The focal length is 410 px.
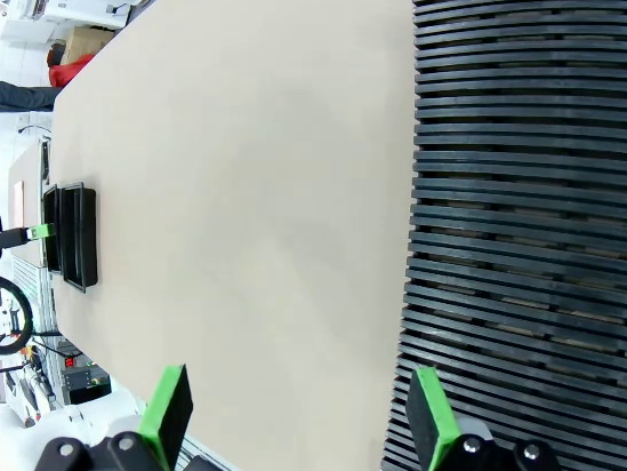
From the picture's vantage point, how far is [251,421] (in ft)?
1.25

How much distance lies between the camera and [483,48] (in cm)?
20.1

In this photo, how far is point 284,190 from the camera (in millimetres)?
337

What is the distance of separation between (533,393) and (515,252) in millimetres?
79

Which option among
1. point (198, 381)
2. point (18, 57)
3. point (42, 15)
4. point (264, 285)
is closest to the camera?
point (264, 285)

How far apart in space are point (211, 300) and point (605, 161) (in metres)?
0.37

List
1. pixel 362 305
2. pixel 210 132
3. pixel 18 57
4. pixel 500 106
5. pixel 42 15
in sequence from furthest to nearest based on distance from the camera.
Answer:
pixel 18 57 → pixel 42 15 → pixel 210 132 → pixel 362 305 → pixel 500 106

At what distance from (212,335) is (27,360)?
6.752ft

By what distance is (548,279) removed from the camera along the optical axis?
0.19 metres

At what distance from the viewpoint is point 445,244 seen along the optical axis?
224 millimetres

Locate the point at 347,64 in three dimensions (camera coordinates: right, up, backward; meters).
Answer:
(0.027, 0.129, -0.289)

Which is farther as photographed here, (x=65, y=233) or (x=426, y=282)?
(x=65, y=233)

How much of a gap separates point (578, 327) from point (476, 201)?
0.09 metres

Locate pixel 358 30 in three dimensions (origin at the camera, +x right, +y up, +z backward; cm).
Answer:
(3.5, 15.5, -28.1)

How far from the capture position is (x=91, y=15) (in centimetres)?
224.5

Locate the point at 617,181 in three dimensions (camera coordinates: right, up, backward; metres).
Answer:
(0.150, 0.029, -0.161)

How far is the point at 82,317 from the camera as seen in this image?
0.72m

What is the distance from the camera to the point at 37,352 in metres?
1.67

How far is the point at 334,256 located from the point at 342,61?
150 millimetres

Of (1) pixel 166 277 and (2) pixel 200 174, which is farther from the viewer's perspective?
(1) pixel 166 277

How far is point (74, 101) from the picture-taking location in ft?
2.38

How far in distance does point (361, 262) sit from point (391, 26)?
17.2 cm

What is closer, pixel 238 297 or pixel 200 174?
pixel 238 297
